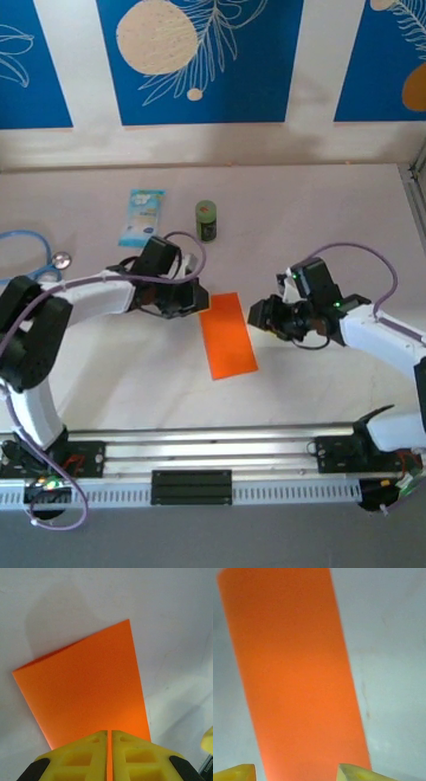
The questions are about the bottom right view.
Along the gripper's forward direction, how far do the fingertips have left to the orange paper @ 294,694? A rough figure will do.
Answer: 3 in
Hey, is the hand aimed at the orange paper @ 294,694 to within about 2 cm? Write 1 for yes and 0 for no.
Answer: 1
